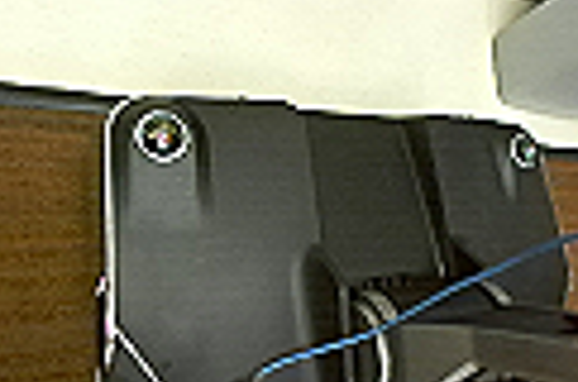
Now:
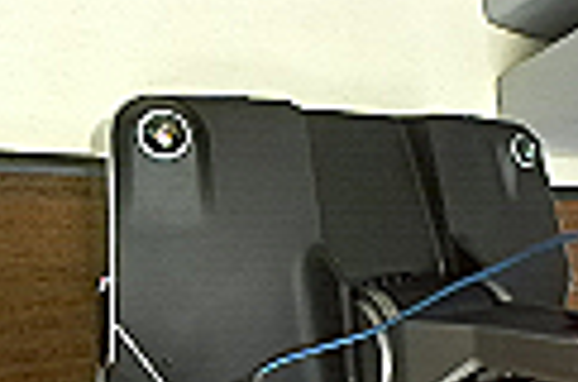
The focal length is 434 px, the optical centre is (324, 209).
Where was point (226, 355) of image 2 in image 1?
[225, 358]
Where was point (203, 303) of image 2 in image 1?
[202, 305]
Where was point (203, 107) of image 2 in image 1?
[201, 108]
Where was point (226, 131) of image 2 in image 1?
[226, 133]
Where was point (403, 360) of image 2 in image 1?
[403, 361]
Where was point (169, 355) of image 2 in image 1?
[168, 359]
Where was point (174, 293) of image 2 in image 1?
[173, 296]
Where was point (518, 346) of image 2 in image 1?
[517, 353]
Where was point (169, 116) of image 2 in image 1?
[168, 117]
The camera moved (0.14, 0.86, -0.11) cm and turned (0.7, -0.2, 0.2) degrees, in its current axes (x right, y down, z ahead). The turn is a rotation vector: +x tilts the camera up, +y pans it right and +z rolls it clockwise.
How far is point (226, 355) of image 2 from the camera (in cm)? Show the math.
In image 1: (225, 358)
Lens distortion: small
With the camera's turn undone = (225, 358) rotated by (-0.7, 0.2, -0.2) degrees = (227, 364)
Disparity in y = 364 - 355 = 9 px, too small to triangulate
Depth ≈ 43.5 cm
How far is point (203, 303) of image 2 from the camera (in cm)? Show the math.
In image 1: (202, 305)
Lens distortion: small
With the camera's turn undone = (202, 305) rotated by (-0.7, 0.2, -0.2) degrees = (204, 311)
Disparity in y = 311 - 303 = 8 px, too small to triangulate
Depth ≈ 44.4 cm
